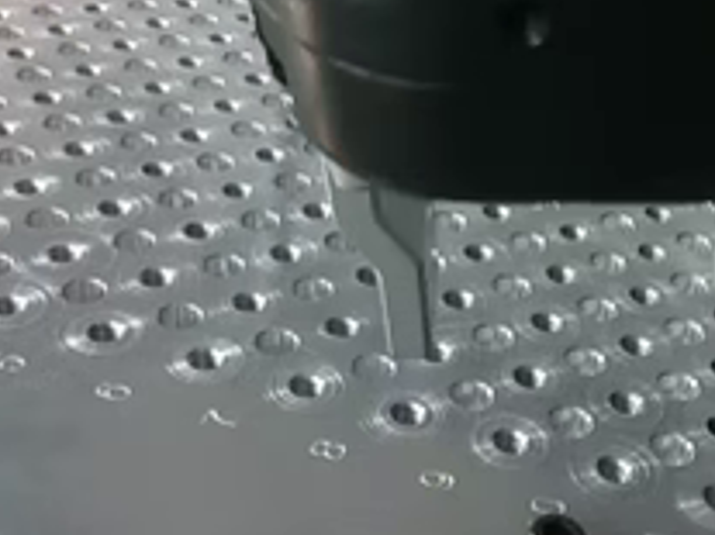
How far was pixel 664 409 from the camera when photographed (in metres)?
0.203

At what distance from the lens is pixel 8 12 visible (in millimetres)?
330

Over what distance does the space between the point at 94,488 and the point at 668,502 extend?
0.320 ft

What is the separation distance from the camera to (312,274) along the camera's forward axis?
0.232 m

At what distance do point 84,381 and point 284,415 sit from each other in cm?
3.6

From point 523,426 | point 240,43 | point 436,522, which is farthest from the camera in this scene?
point 240,43

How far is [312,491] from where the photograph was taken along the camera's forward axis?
0.588 feet

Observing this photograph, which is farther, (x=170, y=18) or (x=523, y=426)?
(x=170, y=18)

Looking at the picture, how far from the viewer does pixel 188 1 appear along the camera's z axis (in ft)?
1.160

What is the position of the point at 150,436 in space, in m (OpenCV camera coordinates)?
(-0.035, 0.029, 0.187)

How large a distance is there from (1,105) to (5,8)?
6.1 centimetres

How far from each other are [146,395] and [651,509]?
9.3 centimetres

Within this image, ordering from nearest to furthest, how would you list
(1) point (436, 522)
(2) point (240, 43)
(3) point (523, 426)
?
(1) point (436, 522), (3) point (523, 426), (2) point (240, 43)

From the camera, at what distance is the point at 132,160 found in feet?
0.868

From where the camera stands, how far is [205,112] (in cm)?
28.9

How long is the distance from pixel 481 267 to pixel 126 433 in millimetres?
90

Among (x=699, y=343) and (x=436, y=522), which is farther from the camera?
(x=699, y=343)

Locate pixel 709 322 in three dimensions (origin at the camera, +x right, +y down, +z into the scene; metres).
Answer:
(0.079, 0.013, 0.230)

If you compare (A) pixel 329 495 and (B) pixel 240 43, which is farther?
(B) pixel 240 43

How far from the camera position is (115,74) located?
11.94 inches

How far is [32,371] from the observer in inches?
7.85

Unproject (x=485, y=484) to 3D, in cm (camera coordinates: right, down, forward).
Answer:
(2.2, 3.8, 18.3)

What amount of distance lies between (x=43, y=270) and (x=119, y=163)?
0.154 feet
